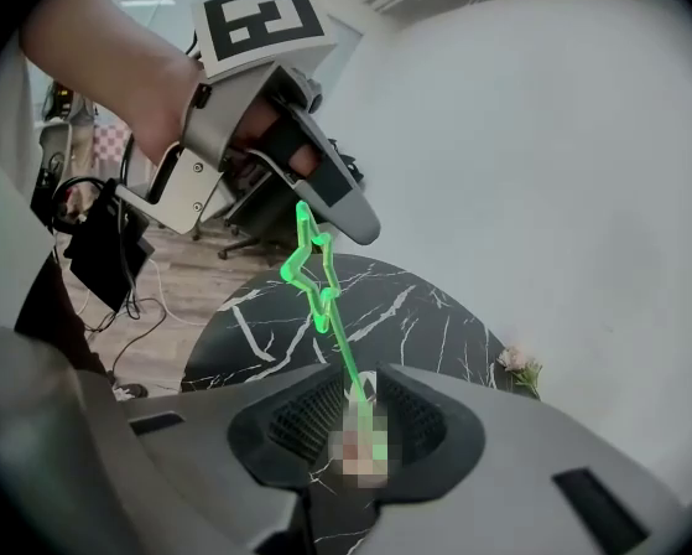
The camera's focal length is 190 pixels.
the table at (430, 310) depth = 543 millimetres
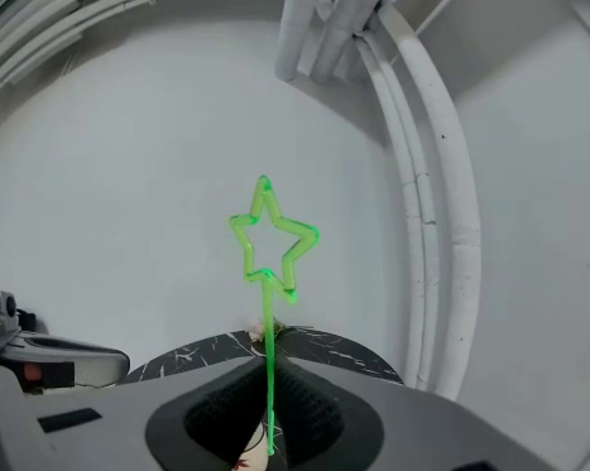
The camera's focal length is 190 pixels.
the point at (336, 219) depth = 975 millimetres
